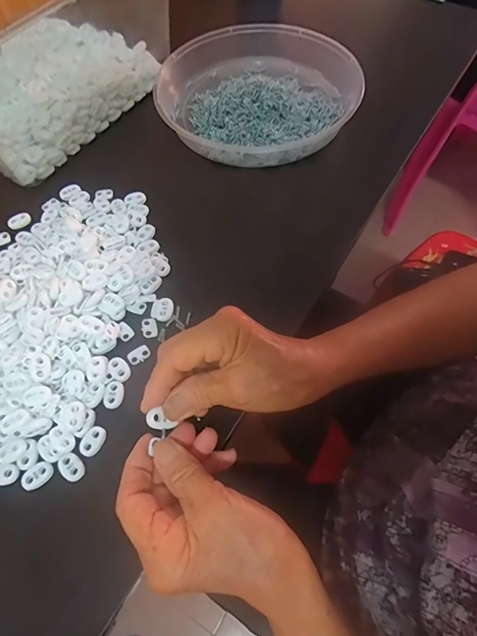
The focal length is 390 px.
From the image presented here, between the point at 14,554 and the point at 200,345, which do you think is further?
the point at 14,554

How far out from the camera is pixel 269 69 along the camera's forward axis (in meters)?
0.520

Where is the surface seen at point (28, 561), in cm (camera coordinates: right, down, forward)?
(-17.4, 20.2, 32.8)

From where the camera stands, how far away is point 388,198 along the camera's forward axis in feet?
4.016

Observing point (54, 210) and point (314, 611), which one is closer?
point (314, 611)

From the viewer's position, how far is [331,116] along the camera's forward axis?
1.548ft

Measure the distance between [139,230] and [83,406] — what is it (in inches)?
7.10

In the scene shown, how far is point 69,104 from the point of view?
0.425 meters

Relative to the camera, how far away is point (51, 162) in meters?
0.435

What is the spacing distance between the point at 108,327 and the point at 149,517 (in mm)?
171

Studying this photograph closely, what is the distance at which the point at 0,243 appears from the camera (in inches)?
15.67

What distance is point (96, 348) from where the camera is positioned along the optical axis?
13.16 inches

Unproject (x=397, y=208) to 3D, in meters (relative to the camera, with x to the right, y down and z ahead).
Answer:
(0.498, -0.342, 1.236)

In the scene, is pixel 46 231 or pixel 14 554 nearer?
pixel 14 554

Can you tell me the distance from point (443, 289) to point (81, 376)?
296 mm

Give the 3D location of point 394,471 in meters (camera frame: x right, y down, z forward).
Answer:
(0.133, 0.131, 0.338)

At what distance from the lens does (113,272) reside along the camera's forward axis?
0.359 m

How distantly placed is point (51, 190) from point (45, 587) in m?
0.382

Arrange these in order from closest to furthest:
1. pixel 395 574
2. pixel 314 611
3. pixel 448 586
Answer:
pixel 314 611
pixel 448 586
pixel 395 574

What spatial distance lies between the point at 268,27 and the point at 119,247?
365 millimetres

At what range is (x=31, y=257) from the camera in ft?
1.233

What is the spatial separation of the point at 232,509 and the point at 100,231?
28.7 cm

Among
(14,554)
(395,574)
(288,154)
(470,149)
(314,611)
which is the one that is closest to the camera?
(314,611)
